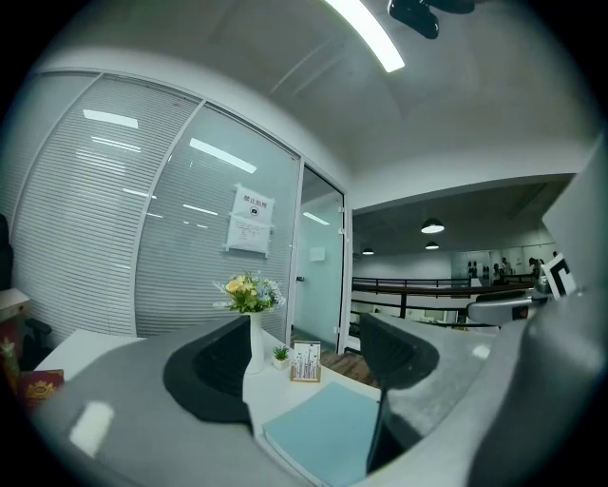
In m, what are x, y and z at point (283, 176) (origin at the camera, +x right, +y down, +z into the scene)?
(-0.193, -0.635, 1.222)

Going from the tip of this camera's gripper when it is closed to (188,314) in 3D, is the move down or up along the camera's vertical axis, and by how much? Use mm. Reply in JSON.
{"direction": "down", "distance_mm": 345}

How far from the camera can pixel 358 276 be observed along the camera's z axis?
228.68 inches

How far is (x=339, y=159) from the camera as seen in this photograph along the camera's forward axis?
1.960m

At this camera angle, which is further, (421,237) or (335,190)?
(421,237)

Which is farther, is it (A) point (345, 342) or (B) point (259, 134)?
(A) point (345, 342)

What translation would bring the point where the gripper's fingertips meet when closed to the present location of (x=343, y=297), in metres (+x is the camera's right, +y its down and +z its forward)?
(0.481, 0.596, 1.620)

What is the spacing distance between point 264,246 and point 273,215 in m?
0.268

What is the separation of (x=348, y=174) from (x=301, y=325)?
2512 mm

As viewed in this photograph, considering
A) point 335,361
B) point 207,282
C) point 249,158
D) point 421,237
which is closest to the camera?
point 207,282

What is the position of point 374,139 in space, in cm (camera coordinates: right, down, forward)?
(116.5, -178.2, 192.8)

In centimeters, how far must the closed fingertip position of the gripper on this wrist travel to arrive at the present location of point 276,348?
48.9

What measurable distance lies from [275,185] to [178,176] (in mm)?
735

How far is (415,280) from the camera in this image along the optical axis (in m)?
4.519

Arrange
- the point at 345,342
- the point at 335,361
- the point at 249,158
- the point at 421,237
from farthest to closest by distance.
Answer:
the point at 421,237 → the point at 345,342 → the point at 335,361 → the point at 249,158

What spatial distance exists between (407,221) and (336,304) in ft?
12.846

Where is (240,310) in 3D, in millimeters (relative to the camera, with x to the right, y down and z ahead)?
(-201, 203, 407)

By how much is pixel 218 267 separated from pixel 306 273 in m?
1.534

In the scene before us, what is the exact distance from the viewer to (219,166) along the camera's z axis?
83.4cm

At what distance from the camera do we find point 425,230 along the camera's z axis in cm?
250.5

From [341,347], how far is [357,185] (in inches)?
93.28

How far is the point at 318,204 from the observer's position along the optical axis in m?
2.009

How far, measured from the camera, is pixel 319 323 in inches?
74.19

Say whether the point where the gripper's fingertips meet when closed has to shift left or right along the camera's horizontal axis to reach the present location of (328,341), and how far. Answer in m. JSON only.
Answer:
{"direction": "right", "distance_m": 0.311}

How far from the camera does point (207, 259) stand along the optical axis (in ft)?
2.534

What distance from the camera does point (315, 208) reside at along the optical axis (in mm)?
2047
